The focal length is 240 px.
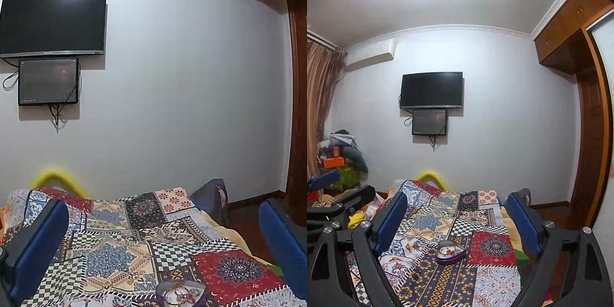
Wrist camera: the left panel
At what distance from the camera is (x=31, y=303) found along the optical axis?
1.388ft

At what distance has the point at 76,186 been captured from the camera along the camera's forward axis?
1.586 m

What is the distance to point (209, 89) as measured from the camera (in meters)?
1.784

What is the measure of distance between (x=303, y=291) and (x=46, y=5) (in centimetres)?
171.1

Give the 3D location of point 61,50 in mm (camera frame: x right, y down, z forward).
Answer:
(-579, -627, 1343)

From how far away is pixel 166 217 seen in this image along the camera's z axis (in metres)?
0.928

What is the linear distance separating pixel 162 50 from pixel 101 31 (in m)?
0.456

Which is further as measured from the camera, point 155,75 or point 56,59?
point 155,75

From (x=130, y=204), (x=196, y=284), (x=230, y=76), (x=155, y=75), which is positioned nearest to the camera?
(x=196, y=284)

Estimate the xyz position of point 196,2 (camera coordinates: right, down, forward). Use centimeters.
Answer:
(32.3, -116.8, 160.9)

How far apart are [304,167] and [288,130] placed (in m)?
0.409

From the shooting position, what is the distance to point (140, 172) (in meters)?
1.740

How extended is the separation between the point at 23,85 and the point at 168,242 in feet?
4.047

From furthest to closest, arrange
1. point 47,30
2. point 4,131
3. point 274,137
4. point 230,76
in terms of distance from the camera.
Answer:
point 274,137, point 230,76, point 4,131, point 47,30

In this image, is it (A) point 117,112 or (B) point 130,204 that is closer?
(B) point 130,204

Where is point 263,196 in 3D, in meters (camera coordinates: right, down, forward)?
(1.076, 0.435, 2.201)

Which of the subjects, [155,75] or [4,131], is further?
[155,75]

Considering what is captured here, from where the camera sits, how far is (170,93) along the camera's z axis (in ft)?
5.553

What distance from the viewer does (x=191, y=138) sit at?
1.817 meters

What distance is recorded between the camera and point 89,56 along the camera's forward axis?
4.829 feet

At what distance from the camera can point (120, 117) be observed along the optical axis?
5.305 ft

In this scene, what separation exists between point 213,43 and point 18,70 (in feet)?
4.694

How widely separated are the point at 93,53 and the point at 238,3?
1.334 metres
